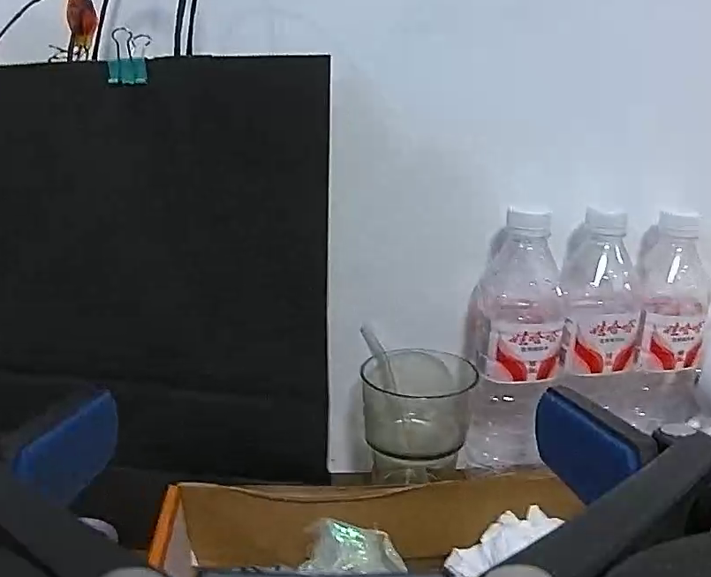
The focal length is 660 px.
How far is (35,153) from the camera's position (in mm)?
357

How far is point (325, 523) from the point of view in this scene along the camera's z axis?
0.359 metres

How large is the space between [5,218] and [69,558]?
35.8 centimetres

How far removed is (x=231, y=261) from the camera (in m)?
0.373

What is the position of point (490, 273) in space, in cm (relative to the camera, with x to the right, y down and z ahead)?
(9.8, -1.0, 47.4)

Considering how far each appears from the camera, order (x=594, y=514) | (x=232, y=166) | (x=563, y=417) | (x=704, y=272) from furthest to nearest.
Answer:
(x=704, y=272) > (x=232, y=166) > (x=563, y=417) > (x=594, y=514)

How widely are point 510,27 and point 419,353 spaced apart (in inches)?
10.11

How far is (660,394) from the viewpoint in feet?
1.583

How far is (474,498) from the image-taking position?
1.340 ft

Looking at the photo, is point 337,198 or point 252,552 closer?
point 252,552

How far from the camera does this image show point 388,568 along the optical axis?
0.357 meters

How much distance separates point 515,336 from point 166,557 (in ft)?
0.894

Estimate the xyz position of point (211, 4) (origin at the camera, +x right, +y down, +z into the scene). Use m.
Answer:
(-0.102, -0.200, 0.429)

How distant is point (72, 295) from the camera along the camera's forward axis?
0.378m

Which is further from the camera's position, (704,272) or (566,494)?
(704,272)

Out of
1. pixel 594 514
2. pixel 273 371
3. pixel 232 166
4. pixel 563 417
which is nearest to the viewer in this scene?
pixel 594 514

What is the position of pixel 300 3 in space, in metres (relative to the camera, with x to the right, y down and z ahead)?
(-0.038, -0.200, 0.432)

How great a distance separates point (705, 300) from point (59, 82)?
480mm

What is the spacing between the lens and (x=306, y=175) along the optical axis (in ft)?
1.174

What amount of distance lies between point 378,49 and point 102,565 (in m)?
0.431

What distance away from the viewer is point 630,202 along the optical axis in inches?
19.04

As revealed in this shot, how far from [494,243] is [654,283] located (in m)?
0.130

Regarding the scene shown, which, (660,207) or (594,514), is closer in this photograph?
(594,514)
